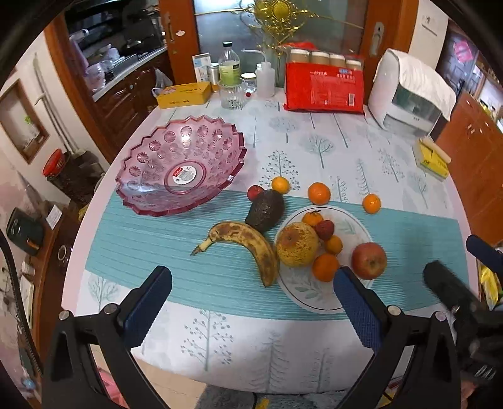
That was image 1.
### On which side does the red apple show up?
right

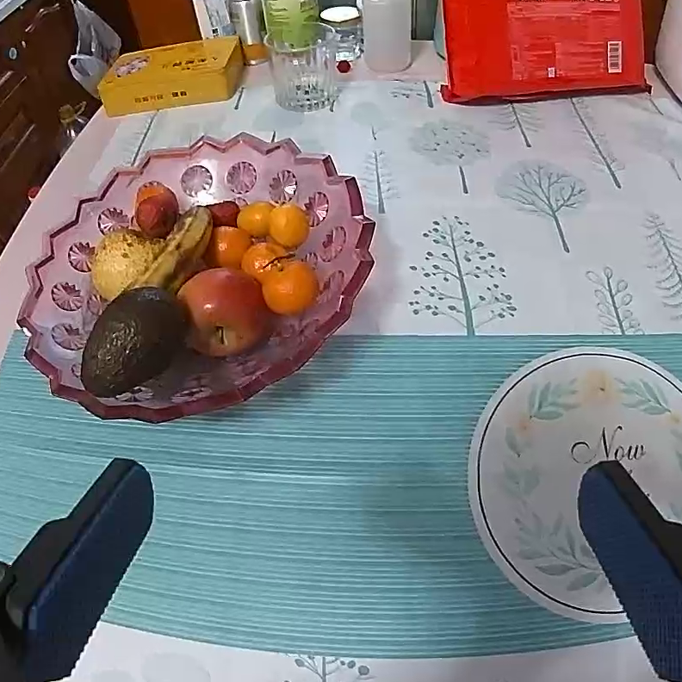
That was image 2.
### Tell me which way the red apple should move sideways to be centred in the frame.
right

